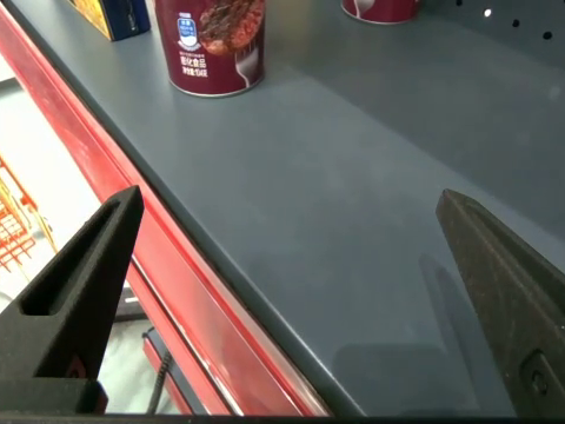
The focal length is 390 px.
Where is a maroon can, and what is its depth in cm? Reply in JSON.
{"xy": [211, 28], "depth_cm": 22.8}
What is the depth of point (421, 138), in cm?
23.4
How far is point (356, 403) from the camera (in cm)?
13.9
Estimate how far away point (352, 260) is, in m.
0.177
